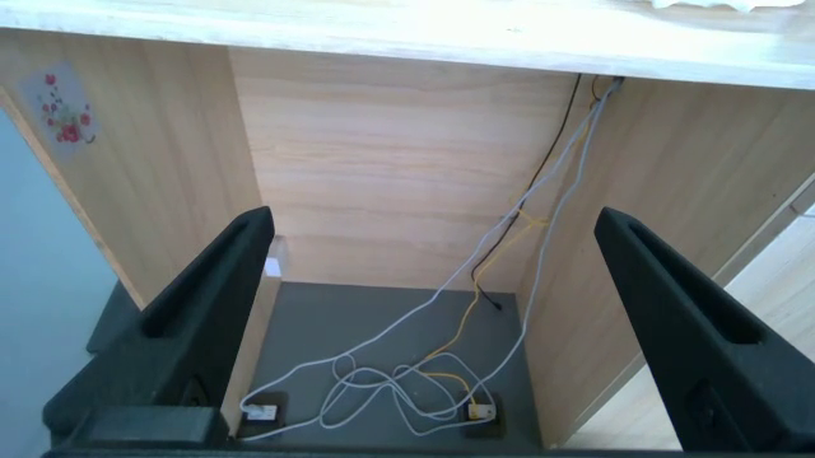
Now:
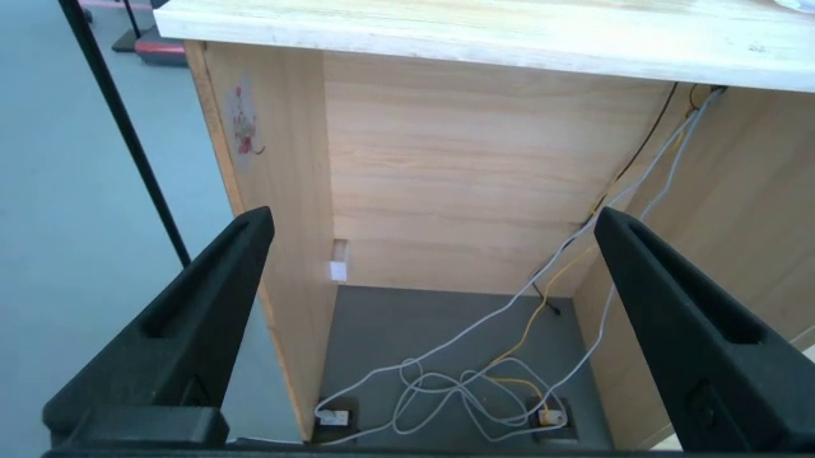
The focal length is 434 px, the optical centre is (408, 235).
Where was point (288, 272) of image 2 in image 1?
[169, 262]
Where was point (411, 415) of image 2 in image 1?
[339, 409]
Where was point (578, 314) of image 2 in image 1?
[519, 309]
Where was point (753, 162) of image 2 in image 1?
[641, 152]
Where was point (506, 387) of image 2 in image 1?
[437, 381]
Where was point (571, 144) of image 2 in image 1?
[486, 138]
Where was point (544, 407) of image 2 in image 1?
[471, 401]
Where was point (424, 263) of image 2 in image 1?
[362, 259]
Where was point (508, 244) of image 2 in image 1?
[442, 239]
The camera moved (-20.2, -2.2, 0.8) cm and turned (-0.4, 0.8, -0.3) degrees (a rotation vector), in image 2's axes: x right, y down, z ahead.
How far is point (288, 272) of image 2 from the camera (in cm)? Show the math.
In image 1: (169, 262)
Lens distortion: small
Without the rotation = (169, 262) rotated by (0.4, -0.8, 0.3) degrees = (161, 258)
Shift in x = 161 - 288 = -127 px
Pixels from centre = 161 - 408 = -247 px
Depth = (focal length * move right - pixels from centre * move ahead) / shift = (434 * (-20.2) - (-247) * 0.8) / (-127) = (-8766.8 - (-197.6)) / (-127) = -8569.2 / (-127) = 67.5 cm
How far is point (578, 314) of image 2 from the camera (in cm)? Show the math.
In image 1: (519, 309)
Lens distortion: small
Without the rotation = (519, 309) rotated by (0.4, -0.8, 0.3) degrees = (512, 306)
Shift in x = 512 - 578 = -66 px
Pixels from centre = 512 - 408 = 104 px
Depth = (focal length * move right - pixels from centre * move ahead) / shift = (434 * (-20.2) - 104 * 0.8) / (-66) = (-8766.8 - 83.2) / (-66) = -8850 / (-66) = 134.1 cm
